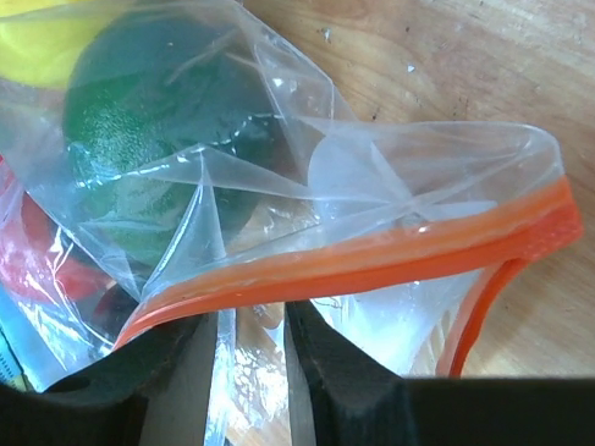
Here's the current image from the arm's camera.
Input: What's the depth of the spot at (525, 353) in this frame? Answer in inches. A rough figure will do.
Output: It's roughly 5 in from the lens.
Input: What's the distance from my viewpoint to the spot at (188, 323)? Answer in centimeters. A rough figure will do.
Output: Depth: 11 cm.
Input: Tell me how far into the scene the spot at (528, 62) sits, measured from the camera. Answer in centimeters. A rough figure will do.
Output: 11 cm.
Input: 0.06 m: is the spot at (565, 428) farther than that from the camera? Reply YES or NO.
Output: NO.
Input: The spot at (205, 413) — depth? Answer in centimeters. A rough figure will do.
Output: Approximately 12 cm.
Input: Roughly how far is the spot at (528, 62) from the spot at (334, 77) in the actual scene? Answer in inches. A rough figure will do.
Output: roughly 2 in
